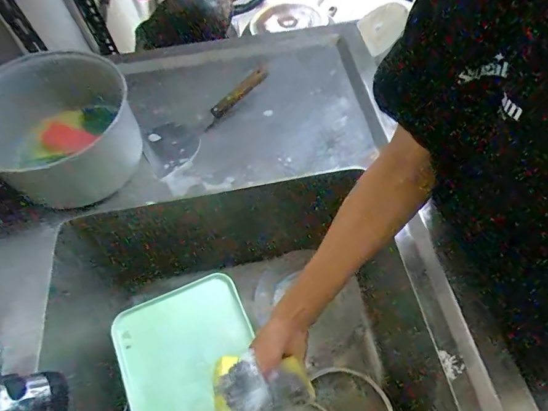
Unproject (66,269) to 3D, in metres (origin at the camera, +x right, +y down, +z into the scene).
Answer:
(-0.343, 0.106, 0.617)

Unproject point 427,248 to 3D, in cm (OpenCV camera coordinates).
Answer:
(22.0, 6.2, 53.8)

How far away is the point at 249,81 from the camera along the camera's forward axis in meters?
0.662

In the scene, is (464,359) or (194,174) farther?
(194,174)

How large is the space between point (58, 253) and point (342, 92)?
0.571 metres

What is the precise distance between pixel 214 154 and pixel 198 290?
0.817 feet

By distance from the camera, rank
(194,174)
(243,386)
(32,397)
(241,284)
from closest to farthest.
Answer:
(32,397), (243,386), (194,174), (241,284)

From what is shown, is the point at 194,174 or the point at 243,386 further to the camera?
the point at 194,174

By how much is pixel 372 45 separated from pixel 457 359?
0.792 metres

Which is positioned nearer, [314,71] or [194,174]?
[194,174]

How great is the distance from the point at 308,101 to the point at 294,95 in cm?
2.8

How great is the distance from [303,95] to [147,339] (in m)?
0.523

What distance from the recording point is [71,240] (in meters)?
0.597

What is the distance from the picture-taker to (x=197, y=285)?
686 mm

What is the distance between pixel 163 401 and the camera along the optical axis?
0.626m

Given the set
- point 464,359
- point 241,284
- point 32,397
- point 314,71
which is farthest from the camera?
point 241,284

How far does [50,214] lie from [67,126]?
0.151 metres

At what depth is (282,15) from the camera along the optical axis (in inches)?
41.27

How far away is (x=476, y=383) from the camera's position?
1.437 feet

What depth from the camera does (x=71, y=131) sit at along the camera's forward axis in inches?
24.70

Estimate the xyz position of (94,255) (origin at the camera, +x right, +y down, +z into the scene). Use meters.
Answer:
(-0.304, 0.085, 0.634)

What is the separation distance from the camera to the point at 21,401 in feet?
0.837

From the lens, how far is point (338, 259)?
17.15 inches
